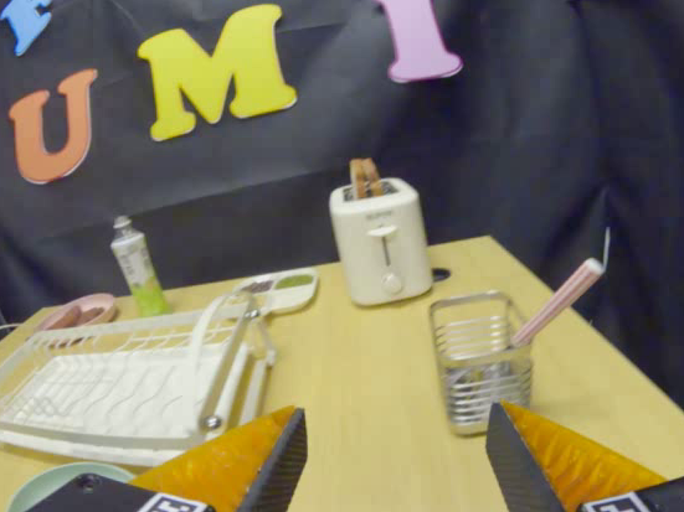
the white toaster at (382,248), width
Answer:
12.0 cm
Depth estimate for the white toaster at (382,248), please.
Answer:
52.4 cm
